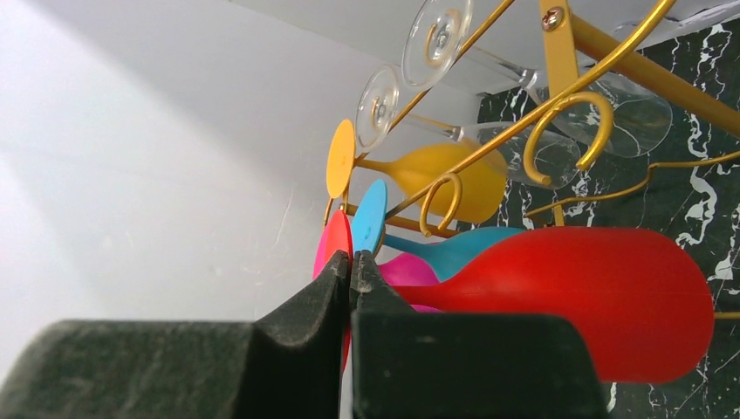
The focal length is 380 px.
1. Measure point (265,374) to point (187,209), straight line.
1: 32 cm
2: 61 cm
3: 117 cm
2
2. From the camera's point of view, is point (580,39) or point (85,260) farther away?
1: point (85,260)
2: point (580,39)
1
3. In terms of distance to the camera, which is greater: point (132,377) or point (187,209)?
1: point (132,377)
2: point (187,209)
2
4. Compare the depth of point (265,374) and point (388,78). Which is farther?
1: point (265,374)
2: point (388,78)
2
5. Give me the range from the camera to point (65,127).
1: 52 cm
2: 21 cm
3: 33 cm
1
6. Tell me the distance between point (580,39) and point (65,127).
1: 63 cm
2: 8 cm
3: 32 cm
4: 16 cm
1
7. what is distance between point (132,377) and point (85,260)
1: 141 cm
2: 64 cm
2
